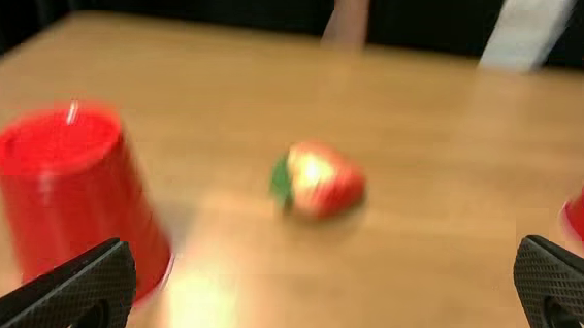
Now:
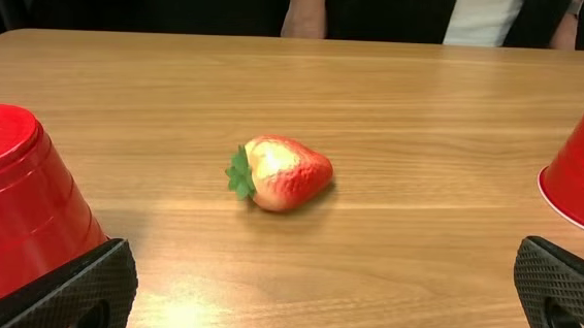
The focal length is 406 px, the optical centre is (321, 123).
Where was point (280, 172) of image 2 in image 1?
[314, 185]
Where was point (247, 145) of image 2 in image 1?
[287, 158]
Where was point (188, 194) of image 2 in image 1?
[231, 194]
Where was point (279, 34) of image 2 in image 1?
[322, 34]
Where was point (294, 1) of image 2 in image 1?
[339, 4]
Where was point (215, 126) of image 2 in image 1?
[257, 129]
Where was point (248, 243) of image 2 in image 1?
[282, 246]
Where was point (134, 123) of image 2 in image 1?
[185, 120]
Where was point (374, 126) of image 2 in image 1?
[406, 142]
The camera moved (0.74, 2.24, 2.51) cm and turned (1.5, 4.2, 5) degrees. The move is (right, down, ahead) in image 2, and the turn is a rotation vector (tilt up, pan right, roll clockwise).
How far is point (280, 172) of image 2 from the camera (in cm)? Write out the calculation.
Match in image 1: (314, 185)
Lens distortion: small
With the camera's turn undone = (314, 185) rotated by (-1.5, -4.2, -5) degrees = (290, 198)
Shift in y = 198 - 172 = 26 px
Pixels from centre = 198 - 123 = 75 px
Depth = (focal length * move down - pixels from centre * move ahead) / shift = (406 * 2.24 - 75 * 2.51) / 26 = (909.44 - 188.25) / 26 = 721.19 / 26 = 27.7 cm
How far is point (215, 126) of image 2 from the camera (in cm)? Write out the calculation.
Match in image 1: (257, 129)
Lens distortion: small
With the camera's turn undone = (257, 129) rotated by (-1.5, -4.2, -5) degrees = (227, 147)
Shift in y = 147 - 126 = 21 px
Pixels from centre = 147 - 123 = 24 px
Depth = (focal length * move down - pixels from centre * move ahead) / shift = (406 * 2.24 - 24 * 2.51) / 21 = (909.44 - 60.24) / 21 = 849.2 / 21 = 40.4 cm
